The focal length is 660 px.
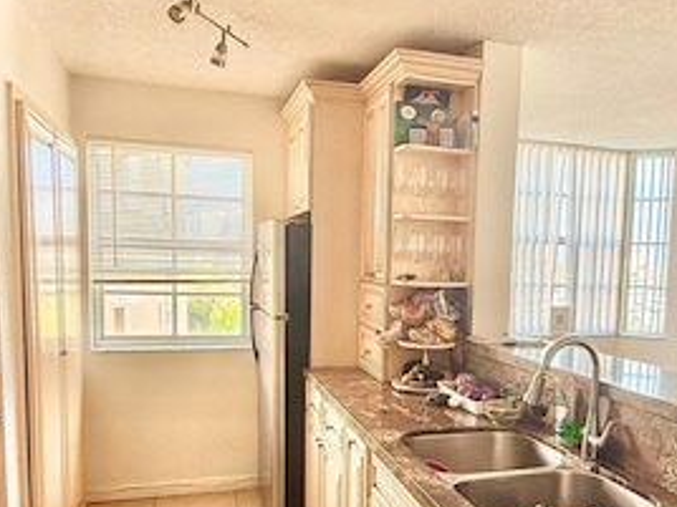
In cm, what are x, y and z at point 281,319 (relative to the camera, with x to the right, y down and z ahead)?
(-25, 34, 332)

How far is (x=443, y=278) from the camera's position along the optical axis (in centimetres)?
301

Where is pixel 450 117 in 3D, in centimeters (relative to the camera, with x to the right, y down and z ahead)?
(54, -61, 309)

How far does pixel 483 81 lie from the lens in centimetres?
294

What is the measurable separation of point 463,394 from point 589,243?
342 cm

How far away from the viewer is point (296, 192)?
376cm

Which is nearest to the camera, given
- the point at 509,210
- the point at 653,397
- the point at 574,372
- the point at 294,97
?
the point at 653,397

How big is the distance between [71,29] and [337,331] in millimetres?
1751

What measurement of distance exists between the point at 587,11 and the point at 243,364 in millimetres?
2684

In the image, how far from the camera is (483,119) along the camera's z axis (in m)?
2.94

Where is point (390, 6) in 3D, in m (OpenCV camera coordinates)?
(0.22, -0.91, 2.60)

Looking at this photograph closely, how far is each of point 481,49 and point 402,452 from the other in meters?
1.86

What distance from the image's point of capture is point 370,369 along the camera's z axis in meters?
3.21

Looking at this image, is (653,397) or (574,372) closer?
(653,397)

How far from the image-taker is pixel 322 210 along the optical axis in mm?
3391

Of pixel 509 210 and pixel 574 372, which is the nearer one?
pixel 574 372

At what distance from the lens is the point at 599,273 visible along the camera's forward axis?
539 cm

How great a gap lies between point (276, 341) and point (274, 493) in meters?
0.83

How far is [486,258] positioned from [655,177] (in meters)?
3.28

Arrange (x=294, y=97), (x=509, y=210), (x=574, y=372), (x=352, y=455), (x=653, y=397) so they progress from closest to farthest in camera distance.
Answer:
(x=653, y=397), (x=574, y=372), (x=352, y=455), (x=509, y=210), (x=294, y=97)

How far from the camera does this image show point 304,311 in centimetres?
337

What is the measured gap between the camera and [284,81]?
3736mm
